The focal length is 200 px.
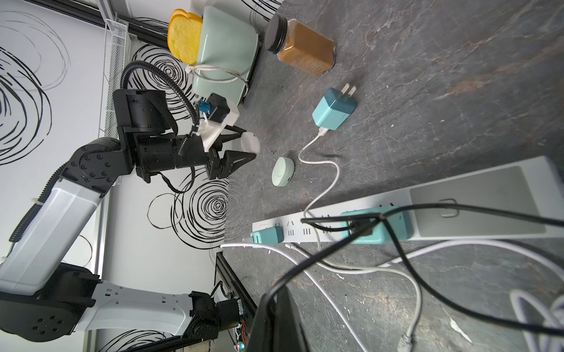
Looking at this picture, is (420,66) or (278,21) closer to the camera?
(420,66)

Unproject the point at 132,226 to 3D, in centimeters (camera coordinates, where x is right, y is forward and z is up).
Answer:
(-52.2, 69.2, -17.0)

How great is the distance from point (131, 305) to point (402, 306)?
1.615 ft

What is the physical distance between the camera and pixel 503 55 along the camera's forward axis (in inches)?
6.84

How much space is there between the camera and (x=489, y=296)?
0.493ft

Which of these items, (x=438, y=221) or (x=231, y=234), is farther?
(x=231, y=234)

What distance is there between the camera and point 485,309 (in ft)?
0.491

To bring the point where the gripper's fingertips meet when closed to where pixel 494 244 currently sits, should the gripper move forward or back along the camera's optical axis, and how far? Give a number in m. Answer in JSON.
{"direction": "forward", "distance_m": 0.050}

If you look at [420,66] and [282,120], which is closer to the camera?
[420,66]

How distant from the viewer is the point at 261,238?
34.6 centimetres

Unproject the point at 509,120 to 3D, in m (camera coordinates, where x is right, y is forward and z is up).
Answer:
(0.195, 0.168, 0.043)

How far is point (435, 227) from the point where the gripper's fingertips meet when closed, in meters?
0.146

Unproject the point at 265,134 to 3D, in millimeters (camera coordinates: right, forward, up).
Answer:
(-42, 542, 102)

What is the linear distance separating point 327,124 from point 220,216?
65.4cm

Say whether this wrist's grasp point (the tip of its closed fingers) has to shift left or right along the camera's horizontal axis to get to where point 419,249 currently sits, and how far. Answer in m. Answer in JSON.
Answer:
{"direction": "right", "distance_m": 0.132}

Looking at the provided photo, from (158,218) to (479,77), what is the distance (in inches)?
34.17

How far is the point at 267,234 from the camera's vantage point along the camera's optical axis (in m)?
0.344

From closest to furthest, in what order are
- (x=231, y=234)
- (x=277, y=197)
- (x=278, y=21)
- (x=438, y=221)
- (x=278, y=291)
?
(x=278, y=291) < (x=438, y=221) < (x=278, y=21) < (x=277, y=197) < (x=231, y=234)

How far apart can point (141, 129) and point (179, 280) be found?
666 mm

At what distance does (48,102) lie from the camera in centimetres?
59.9

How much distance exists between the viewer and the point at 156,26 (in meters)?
0.688

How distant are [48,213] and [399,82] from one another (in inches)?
20.28

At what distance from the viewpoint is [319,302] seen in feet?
0.862

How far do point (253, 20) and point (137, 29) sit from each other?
1.365 ft

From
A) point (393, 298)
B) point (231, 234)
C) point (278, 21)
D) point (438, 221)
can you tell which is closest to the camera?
point (438, 221)

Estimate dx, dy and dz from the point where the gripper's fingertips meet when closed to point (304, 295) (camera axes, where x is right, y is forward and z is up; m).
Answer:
(0.033, 0.189, -0.112)

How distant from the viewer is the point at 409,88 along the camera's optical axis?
0.791 feet
